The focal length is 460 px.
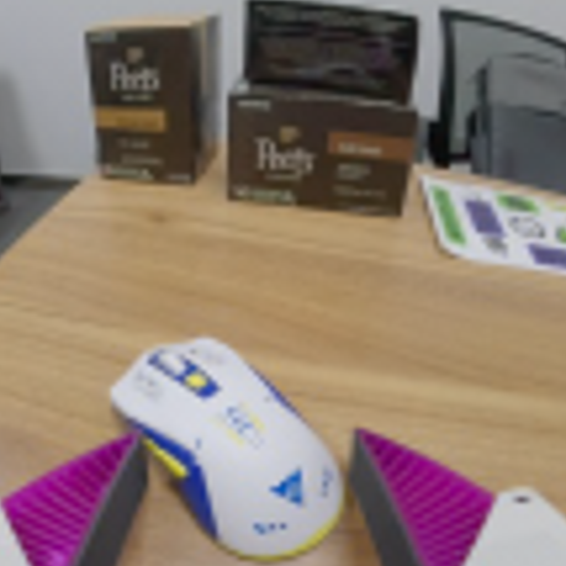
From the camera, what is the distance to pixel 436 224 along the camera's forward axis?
0.377 meters

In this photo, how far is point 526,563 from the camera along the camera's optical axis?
0.071 metres

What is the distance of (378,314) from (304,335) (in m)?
0.053

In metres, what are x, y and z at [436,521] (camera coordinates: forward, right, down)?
(0.102, 0.040, 0.061)

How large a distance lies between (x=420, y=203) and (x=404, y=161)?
71 millimetres

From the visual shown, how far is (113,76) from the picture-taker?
0.347 metres

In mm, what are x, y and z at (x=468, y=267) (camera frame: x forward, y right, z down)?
(340, 144, -11)

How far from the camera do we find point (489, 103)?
0.932 m

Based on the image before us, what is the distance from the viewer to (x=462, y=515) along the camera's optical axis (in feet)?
0.325

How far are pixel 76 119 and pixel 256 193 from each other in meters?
1.670

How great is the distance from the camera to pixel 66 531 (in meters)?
0.093

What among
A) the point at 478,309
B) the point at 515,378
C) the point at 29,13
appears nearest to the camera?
the point at 515,378

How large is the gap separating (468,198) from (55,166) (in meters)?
1.903

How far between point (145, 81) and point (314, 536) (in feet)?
1.148

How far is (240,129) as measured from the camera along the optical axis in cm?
34.7

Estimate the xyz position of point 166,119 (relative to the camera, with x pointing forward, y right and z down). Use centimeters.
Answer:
(37.0, -9.8, -14.0)

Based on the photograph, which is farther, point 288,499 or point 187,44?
point 187,44

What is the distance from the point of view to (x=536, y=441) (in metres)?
0.216

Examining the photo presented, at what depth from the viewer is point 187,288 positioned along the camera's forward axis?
0.982 feet

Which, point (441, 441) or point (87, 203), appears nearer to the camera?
point (441, 441)

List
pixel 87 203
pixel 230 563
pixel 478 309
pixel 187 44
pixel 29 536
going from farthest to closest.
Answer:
1. pixel 87 203
2. pixel 187 44
3. pixel 478 309
4. pixel 230 563
5. pixel 29 536

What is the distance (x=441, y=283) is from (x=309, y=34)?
0.683 feet

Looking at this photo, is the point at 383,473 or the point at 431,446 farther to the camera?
the point at 431,446
